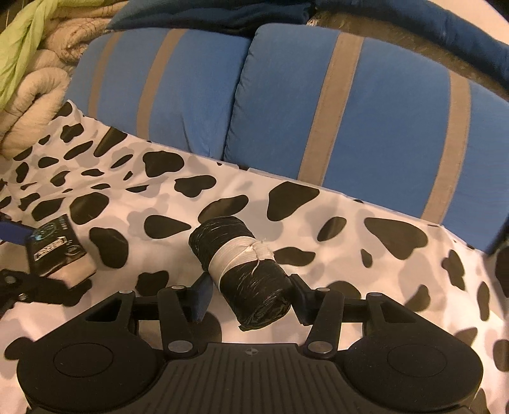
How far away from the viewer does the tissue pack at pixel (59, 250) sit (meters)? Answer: 0.123 m
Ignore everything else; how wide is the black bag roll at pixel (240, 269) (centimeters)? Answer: 3.5 cm
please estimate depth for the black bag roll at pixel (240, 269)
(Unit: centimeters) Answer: 12.0 cm
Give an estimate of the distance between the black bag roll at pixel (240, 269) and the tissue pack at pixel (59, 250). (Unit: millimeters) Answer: 126 mm
